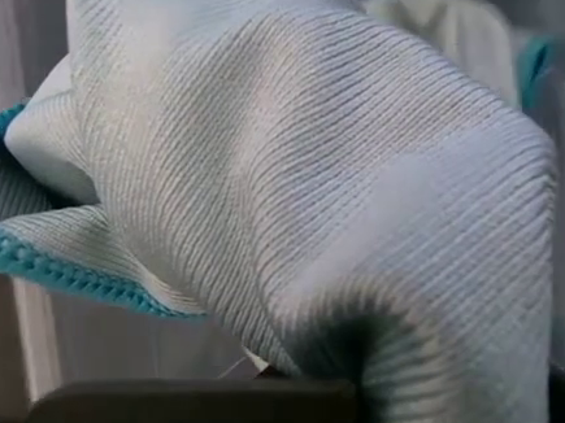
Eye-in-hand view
Q: how far away is the spot at pixel (276,24) from the camera in this shot
A: 0.073 m
Q: how far away is the spot at pixel (365,282) from the camera in this shot
A: 0.057 m
Q: how far away is the spot at pixel (355,55) from the camera in this shot
A: 0.071 m
Q: how far away is the spot at pixel (514,64) from the camera in this shot
A: 0.159 m
Q: how far away is the spot at pixel (216,174) from the camera in this shot
A: 0.074 m
